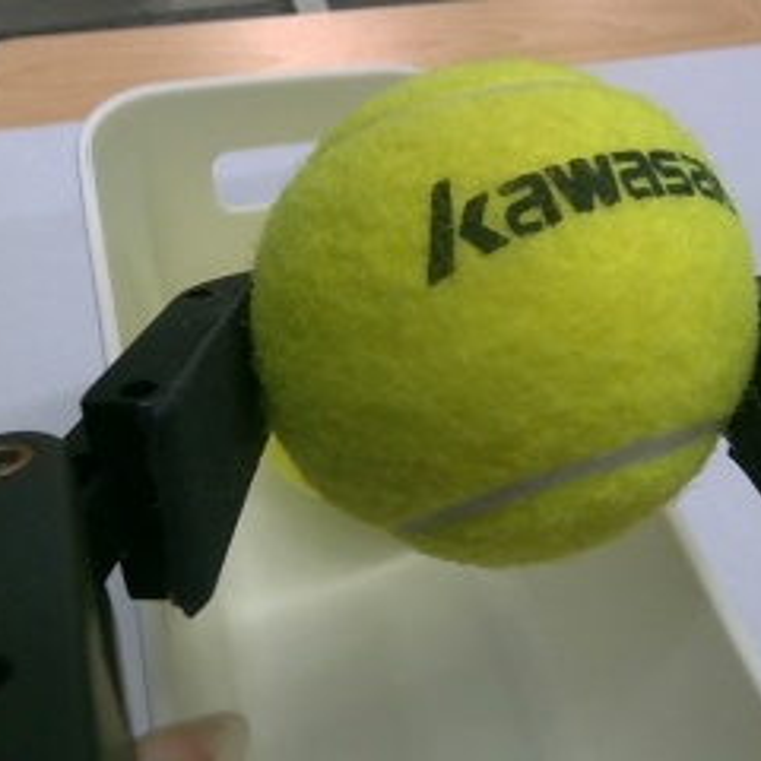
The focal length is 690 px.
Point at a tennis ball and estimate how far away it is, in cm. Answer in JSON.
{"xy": [502, 309], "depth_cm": 7.4}
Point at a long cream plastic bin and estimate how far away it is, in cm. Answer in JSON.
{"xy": [388, 654], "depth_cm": 19.8}
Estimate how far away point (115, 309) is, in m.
0.145
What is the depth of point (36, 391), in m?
0.232
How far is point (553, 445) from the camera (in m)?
0.077
